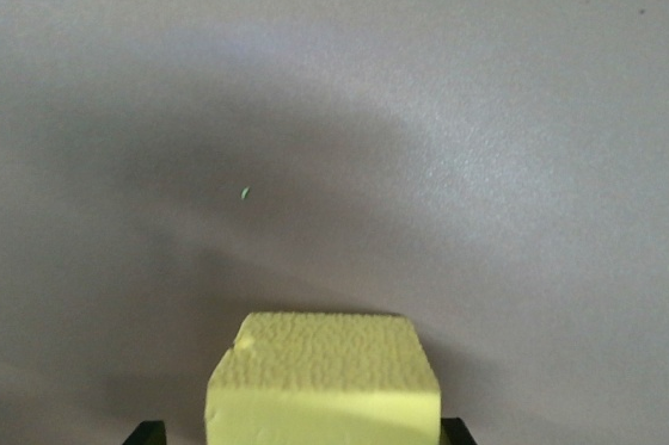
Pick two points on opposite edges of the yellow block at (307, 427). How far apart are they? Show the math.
Actual span ≈ 5.6 cm
Endpoints: (207, 427), (439, 427)
Span in the image = 439 - 207 = 232 px
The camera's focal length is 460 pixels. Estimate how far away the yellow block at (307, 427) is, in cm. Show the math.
Distance from the camera = focal length × actual span / span in the image = 460 × 5.6 / 232 = 11.1 cm
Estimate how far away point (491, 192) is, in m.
0.155
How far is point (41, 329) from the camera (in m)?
0.170
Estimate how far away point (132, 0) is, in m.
0.145
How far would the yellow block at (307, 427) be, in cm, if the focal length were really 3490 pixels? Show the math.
Distance from the camera = focal length × actual span / span in the image = 3490 × 5.6 / 232 = 84.2 cm
